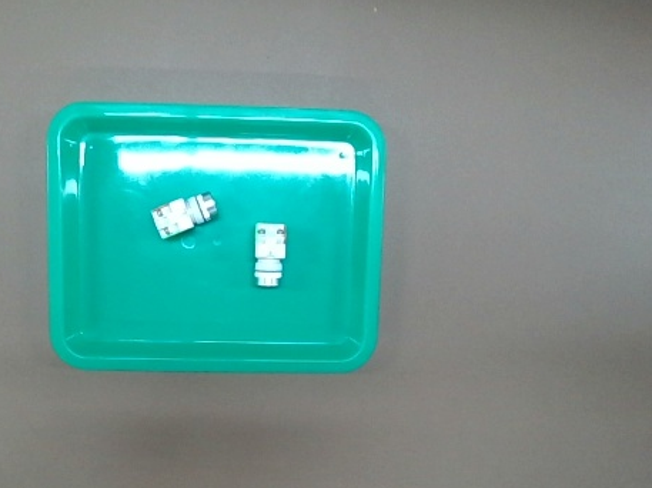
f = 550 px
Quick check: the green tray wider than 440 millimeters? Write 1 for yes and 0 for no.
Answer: 0
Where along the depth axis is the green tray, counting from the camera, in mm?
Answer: 582
